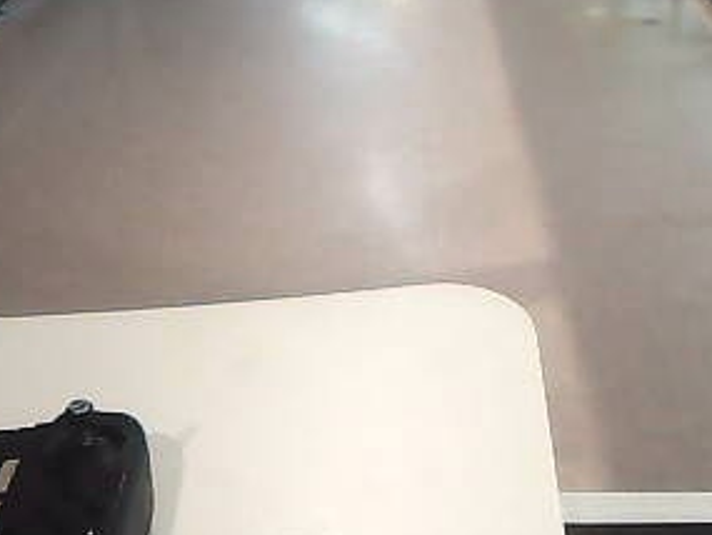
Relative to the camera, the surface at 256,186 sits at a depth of 2.5 m.
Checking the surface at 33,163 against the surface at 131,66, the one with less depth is the surface at 33,163.
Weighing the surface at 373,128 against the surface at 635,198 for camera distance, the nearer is the surface at 635,198.
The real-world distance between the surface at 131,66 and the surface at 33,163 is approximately 0.7 m.
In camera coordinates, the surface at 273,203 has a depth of 2.5 m.
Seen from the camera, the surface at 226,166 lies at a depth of 2.6 m.
